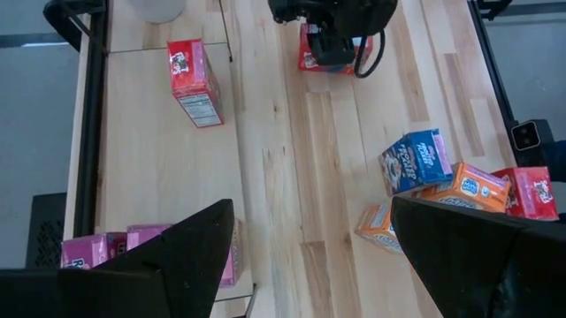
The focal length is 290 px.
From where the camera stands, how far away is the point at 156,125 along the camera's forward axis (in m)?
0.459

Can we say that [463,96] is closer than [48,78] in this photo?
Yes

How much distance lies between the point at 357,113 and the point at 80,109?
18.86 inches

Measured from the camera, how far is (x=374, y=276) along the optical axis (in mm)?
450

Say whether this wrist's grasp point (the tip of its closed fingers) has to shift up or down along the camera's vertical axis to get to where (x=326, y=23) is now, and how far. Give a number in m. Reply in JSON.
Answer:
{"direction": "up", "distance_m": 0.207}

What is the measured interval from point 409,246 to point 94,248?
307 millimetres

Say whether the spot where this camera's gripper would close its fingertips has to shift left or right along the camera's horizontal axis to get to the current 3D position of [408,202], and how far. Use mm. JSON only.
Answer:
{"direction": "right", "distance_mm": 30}

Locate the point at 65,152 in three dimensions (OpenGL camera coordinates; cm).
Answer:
(-92.8, 3.9, -119.2)

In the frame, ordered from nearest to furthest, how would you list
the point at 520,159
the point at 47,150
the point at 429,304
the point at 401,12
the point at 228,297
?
the point at 228,297, the point at 429,304, the point at 520,159, the point at 401,12, the point at 47,150

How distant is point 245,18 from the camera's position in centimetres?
55.7

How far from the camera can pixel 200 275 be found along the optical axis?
0.077 m

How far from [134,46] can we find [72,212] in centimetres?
30.9

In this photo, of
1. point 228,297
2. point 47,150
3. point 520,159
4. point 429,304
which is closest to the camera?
point 228,297

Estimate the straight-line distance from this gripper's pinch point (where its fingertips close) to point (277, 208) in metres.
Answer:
0.363

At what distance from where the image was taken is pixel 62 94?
125.7 cm

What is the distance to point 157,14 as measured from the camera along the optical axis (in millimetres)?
523

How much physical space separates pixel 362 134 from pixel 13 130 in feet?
4.806

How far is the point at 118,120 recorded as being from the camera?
18.02 inches

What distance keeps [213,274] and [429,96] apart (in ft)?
1.848

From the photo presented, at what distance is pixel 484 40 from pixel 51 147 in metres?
1.534

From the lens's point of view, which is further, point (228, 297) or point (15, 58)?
point (15, 58)

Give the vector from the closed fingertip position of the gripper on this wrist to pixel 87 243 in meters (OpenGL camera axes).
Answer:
(-0.209, -0.063, -0.175)

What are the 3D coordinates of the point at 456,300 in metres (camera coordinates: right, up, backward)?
(0.044, -0.035, -0.072)

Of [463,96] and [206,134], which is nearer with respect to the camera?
[206,134]

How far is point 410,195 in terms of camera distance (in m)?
0.457

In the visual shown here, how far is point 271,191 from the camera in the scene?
474 mm

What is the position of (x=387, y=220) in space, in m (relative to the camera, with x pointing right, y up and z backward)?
(0.127, -0.073, -0.353)
